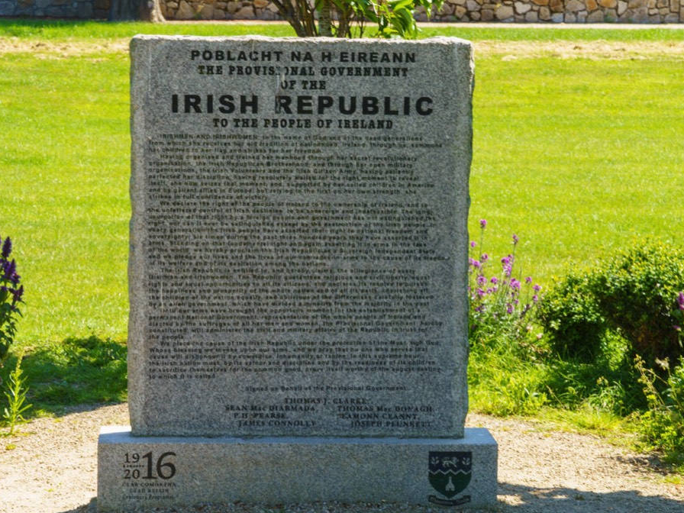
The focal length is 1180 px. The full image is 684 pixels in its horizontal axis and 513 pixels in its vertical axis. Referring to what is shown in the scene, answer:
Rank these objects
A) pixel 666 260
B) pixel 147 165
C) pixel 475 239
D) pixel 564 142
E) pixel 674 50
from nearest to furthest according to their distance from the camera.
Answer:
pixel 147 165
pixel 666 260
pixel 475 239
pixel 564 142
pixel 674 50

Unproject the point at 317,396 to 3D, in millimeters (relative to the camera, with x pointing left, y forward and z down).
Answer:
(112, 5305, 631)

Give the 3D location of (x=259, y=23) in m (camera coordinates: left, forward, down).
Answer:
(1.66, 23.78, -4.68)

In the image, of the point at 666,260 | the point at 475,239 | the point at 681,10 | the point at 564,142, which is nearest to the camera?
the point at 666,260

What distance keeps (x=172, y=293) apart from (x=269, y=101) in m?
0.94

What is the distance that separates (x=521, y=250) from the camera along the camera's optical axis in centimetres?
1095

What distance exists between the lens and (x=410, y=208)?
17.1 ft

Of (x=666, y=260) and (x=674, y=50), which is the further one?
(x=674, y=50)

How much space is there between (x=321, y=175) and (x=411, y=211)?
16.9 inches

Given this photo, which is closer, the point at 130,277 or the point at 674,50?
the point at 130,277

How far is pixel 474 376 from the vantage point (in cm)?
746

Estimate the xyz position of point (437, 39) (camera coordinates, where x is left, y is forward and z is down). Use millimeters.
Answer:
(-421, 5230, -961)

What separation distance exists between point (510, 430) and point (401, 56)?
2.47 metres

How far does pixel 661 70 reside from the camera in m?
20.9

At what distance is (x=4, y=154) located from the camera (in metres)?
15.1

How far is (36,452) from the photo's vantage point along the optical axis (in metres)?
6.12

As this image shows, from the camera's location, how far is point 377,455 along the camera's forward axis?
5.21m

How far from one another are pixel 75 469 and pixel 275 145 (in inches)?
78.1

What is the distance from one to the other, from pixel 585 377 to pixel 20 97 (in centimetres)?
1306

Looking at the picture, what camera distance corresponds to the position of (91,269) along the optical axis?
10.4 m

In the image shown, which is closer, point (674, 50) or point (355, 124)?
point (355, 124)

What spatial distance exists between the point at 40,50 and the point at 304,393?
17.0 meters

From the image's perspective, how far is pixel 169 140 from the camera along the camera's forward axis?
16.9 feet
